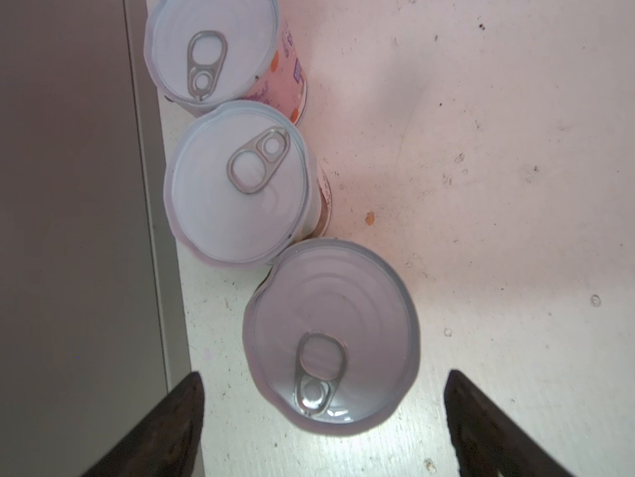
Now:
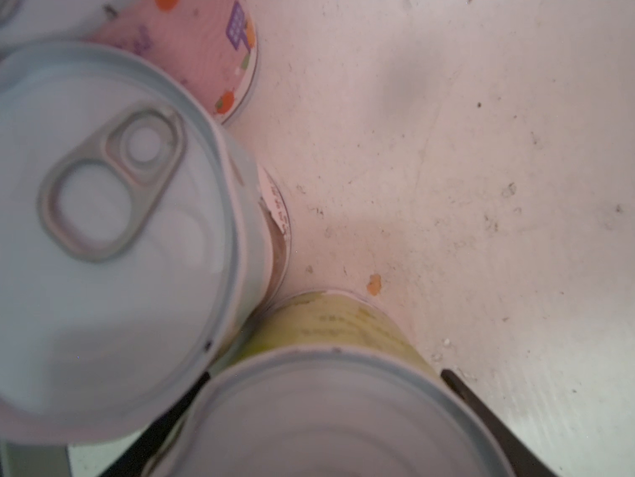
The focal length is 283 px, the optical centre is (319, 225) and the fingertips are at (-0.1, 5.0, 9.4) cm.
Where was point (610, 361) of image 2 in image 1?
[527, 269]
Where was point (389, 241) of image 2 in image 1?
[380, 191]
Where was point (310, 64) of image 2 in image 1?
[333, 84]
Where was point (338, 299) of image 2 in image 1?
[346, 226]
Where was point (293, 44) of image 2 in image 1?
[327, 75]
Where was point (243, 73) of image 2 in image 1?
[301, 96]
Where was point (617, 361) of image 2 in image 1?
[532, 269]
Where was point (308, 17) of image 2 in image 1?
[336, 58]
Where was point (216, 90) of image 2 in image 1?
[290, 108]
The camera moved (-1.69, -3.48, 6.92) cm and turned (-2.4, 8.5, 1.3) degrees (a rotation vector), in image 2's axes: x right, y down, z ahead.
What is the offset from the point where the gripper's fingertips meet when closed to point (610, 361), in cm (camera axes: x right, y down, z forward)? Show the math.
Same point in image 1: (527, 269)
Lens distortion: small
With the camera's turn undone = (527, 269) rotated by (2.4, -8.5, -1.3) degrees = (468, 250)
Disparity in x = 468 − 610 = -142 px
Pixels from centre = 468 − 319 = 149 px
Depth = (focal length × move right − pixels from centre × move ahead) / disparity = (283 × (-1.69) − 149 × 6.92) / (-142) = (-478.27 − 1031.08) / (-142) = -1509.35 / (-142) = 10.6 cm
Right of the camera ≈ 11.0 cm
Down from the camera ≈ 4.8 cm
Offset = (right, down, depth) − fingertips = (11.0, 4.8, 10.6) − (-0.1, 5.0, 9.4) = (11.1, -0.2, 1.2) cm
Is that point where the fingertips would close? no
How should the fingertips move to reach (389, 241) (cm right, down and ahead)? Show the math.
Same point in image 1: (380, 191)
Lens distortion: small
With the camera's turn undone = (380, 191) rotated by (2.4, -8.5, -1.3) degrees = (336, 179)
Disparity in y = 179 − 241 = -62 px
Pixels from centre = 179 − 225 = -46 px
Depth = (focal length × move down − pixels from centre × move ahead) / disparity = (283 × (-3.48) − (-46) × 6.92) / (-62) = (-984.84 − (-318.32)) / (-62) = -666.52 / (-62) = 10.8 cm
Right of the camera = (x − centre x) × depth / focal length = (389 − 319) × 10.8 / 283 = 2.7 cm
Down from the camera = (y − centre y) × depth / focal length = (241 − 225) × 10.8 / 283 = 0.6 cm
Offset = (right, down, depth) − fingertips = (2.7, 0.6, 10.8) − (-0.1, 5.0, 9.4) = (2.8, -4.4, 1.4) cm
Is that point where the fingertips would close? no
